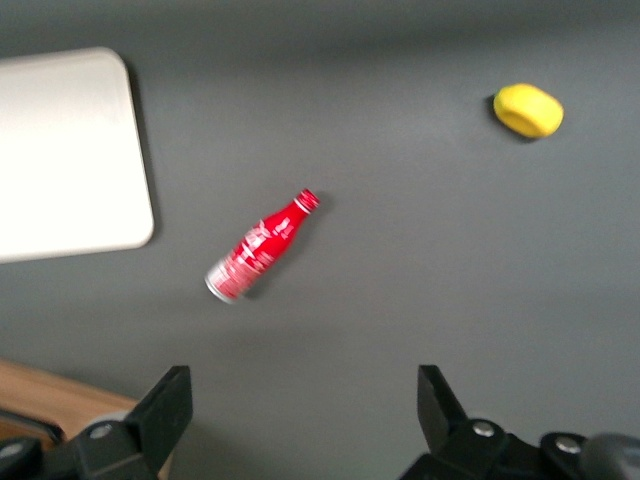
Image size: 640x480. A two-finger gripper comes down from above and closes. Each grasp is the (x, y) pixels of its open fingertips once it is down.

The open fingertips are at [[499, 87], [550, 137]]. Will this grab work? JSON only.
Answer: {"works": true}

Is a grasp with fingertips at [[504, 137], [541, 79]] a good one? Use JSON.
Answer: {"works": true}

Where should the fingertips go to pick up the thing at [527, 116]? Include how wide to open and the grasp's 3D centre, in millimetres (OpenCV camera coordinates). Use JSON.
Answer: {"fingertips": [[511, 80], [545, 142]], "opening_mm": 88, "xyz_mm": [254, -161, 476]}

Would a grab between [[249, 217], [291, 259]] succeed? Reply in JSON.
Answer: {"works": true}

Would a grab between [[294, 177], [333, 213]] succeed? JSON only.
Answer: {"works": false, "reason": "off_balance"}

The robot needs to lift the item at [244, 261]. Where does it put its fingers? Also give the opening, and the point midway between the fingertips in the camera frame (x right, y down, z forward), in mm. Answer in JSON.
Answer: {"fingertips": [[245, 226], [283, 263]], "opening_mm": 72, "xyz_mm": [-81, 6, 523]}

